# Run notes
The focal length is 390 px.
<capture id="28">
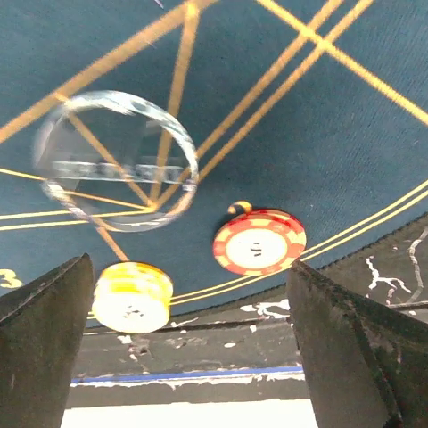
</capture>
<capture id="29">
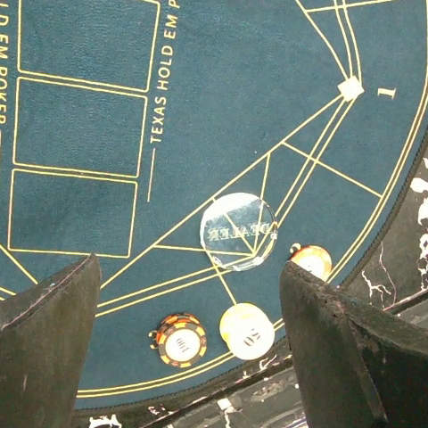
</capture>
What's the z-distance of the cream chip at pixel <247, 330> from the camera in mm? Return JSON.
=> {"value_mm": 317}
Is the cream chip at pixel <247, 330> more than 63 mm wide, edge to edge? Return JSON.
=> {"value": false}
